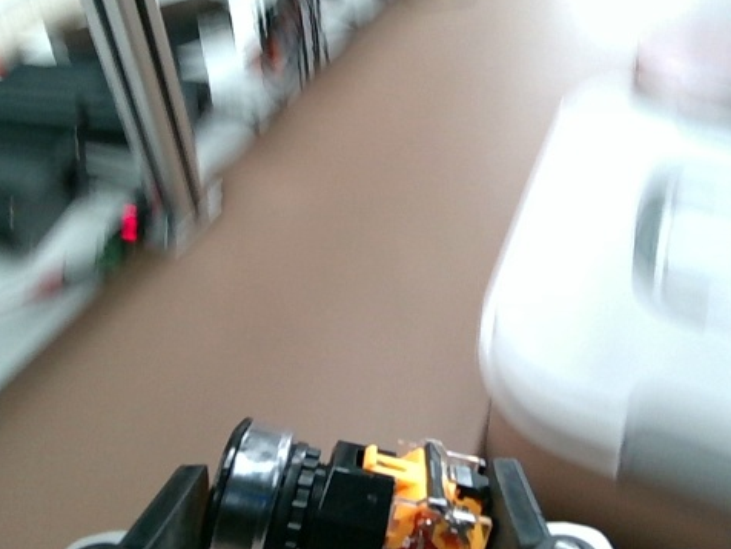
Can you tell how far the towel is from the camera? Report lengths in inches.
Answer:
I'd need a view that shows the towel, and this one doesn't.
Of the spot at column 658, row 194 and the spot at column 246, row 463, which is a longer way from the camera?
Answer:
The more distant is the spot at column 658, row 194.
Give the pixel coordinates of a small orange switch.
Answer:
column 352, row 531
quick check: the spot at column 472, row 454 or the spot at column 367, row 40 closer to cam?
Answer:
Closer: the spot at column 472, row 454
